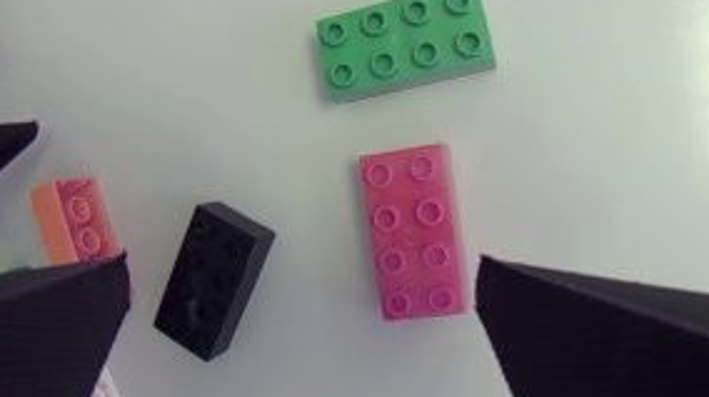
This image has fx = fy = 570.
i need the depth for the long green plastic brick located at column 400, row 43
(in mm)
203 mm
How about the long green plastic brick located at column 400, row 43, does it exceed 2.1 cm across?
yes
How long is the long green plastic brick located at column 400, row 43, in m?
0.062 m
